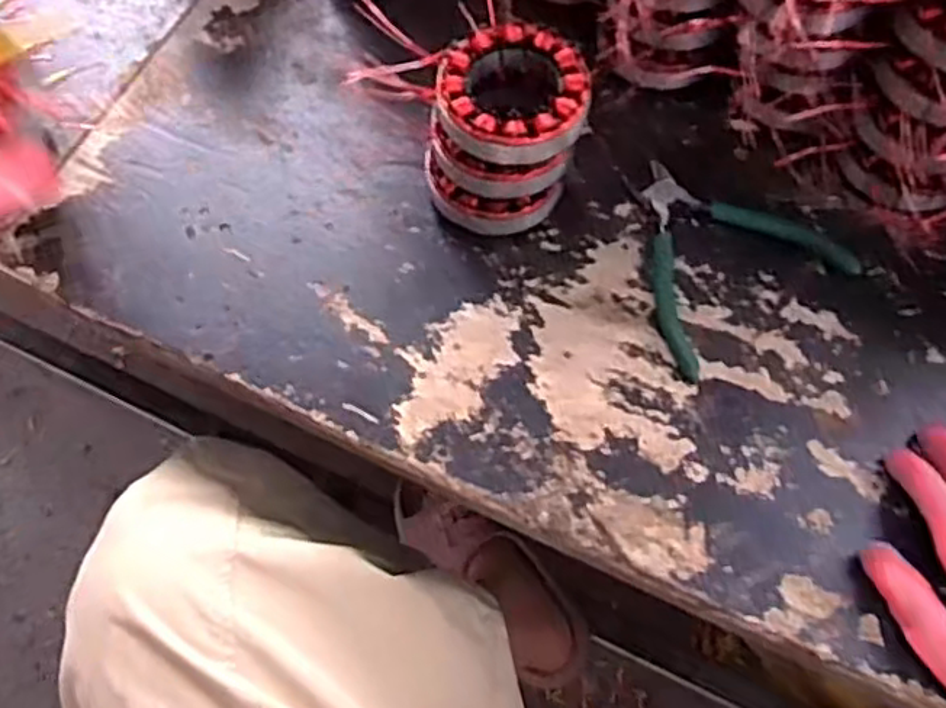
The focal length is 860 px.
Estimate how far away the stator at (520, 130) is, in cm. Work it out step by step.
Edges: (435, 93), (591, 93)
Actual size ~ 9.2 cm
Size in pixels = 591 - 435 = 156 px
Depth = focal length * actual size / size in pixels = 860 * 9.2 / 156 = 50.7 cm
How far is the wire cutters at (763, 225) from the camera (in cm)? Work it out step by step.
Edges: (678, 371), (855, 255)
Actual size ~ 13.3 cm
Size in pixels = sqrt((855 - 678)**2 + (371 - 255)**2) = 212 px
Depth = focal length * actual size / size in pixels = 860 * 13.3 / 212 = 54.0 cm
